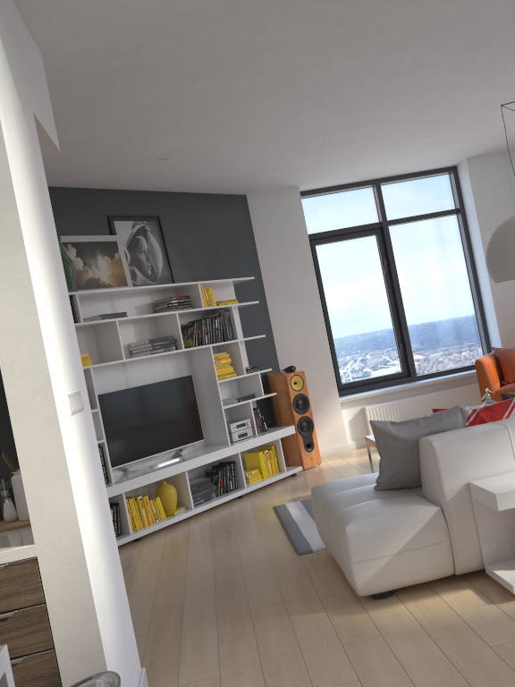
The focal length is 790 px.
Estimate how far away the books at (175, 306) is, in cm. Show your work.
Edges: (153, 309), (191, 304)
Actual size ≈ 35.6 cm
Size in pixels = √((191 − 153)² + (309 − 304)²) = 38 px
Depth = focal length × actual size ÷ size in pixels = 790 × 35.6 ÷ 38 = 740.1 cm
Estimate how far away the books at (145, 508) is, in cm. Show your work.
Edges: (140, 496), (151, 525)
Actual size ≈ 26.3 cm
Size in pixels = √((151 − 140)² + (525 − 496)²) = 31 px
Depth = focal length × actual size ÷ size in pixels = 790 × 26.3 ÷ 31 = 670.2 cm
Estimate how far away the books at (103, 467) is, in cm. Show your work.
Edges: (100, 444), (108, 485)
Actual size ≈ 33.3 cm
Size in pixels = √((108 − 100)² + (485 − 444)²) = 42 px
Depth = focal length × actual size ÷ size in pixels = 790 × 33.3 ÷ 42 = 626.4 cm
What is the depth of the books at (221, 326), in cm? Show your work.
Edges: (222, 309), (229, 340)
Actual size ≈ 31.3 cm
Size in pixels = √((229 − 222)² + (340 − 309)²) = 32 px
Depth = focal length × actual size ÷ size in pixels = 790 × 31.3 ÷ 32 = 772.7 cm
